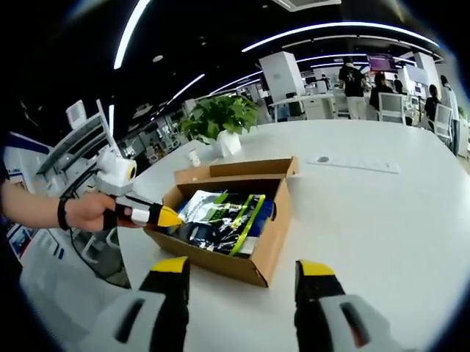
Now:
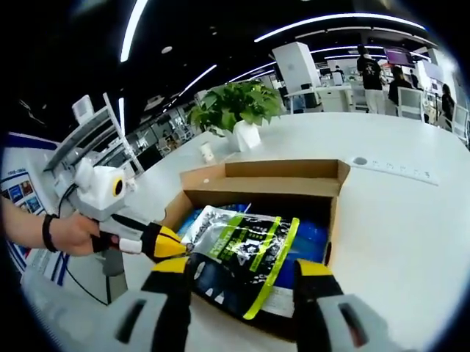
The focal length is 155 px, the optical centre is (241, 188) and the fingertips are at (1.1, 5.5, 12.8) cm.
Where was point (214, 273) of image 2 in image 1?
[206, 232]
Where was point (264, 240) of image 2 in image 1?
[241, 209]
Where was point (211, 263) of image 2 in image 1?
[203, 226]
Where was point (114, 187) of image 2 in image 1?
[130, 171]
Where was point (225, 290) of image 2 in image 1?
[214, 241]
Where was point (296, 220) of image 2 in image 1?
[263, 196]
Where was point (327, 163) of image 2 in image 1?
[289, 161]
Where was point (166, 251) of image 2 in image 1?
[167, 221]
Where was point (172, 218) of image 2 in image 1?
[167, 205]
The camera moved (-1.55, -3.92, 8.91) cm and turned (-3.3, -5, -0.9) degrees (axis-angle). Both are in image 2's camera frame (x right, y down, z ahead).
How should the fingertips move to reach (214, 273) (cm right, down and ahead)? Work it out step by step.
In image 1: (206, 232)
Lens distortion: too large to triangulate
Estimated depth ≈ 15.3 cm
Right of the camera ≈ -3.0 cm
Down from the camera ≈ 9.5 cm
From the fingertips = (right, down, depth) - fingertips = (-3.0, 9.5, 15.3) - (1.1, 5.5, 12.8) = (-4.1, 4.0, 2.5) cm
Between the fingers? no
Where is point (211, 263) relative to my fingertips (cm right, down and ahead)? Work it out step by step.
In image 1: (203, 226)
Lens distortion: too large to triangulate
Estimated depth ≈ 16.4 cm
Right of the camera ≈ -3.6 cm
Down from the camera ≈ 8.8 cm
From the fingertips = (right, down, depth) - fingertips = (-3.6, 8.8, 16.4) - (1.1, 5.5, 12.8) = (-4.7, 3.3, 3.6) cm
Between the fingers? no
